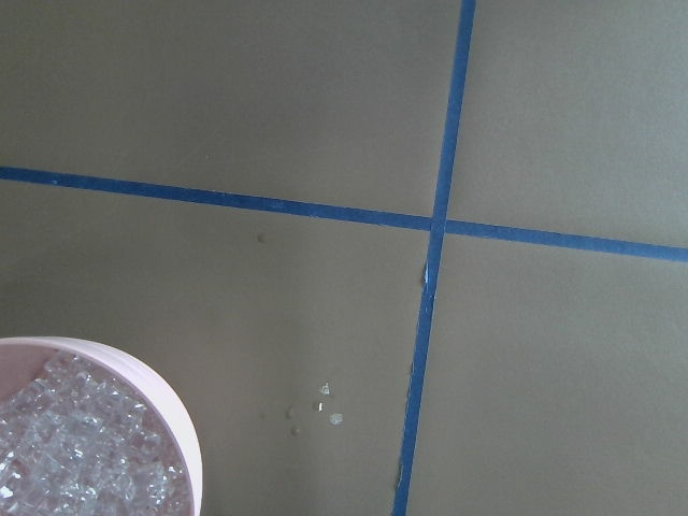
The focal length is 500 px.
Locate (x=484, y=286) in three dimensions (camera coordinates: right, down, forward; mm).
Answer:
(104, 23, 373)

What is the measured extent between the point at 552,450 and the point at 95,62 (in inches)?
17.76

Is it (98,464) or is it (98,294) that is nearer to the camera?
(98,464)

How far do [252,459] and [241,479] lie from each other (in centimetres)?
1.9

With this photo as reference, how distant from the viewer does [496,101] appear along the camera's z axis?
14.35 inches

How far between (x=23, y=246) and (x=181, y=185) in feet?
0.428

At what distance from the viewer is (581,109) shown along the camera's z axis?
0.364 m

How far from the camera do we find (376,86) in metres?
0.365

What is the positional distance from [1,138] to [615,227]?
0.464 metres

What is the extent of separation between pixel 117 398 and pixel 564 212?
0.345m

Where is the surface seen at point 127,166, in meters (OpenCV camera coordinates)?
(-0.163, -0.068, 0.372)

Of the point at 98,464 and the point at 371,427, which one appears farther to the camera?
the point at 371,427

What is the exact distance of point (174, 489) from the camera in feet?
1.095

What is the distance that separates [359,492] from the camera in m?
0.384

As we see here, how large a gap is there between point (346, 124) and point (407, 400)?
0.213m

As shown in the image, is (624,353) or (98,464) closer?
(98,464)

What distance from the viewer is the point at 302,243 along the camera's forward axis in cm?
37.3

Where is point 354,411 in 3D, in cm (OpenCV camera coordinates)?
(0.7, 11.8, 38.0)

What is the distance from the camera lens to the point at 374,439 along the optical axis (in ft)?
1.251

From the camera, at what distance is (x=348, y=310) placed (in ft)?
1.231

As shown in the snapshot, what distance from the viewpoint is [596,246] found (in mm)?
370
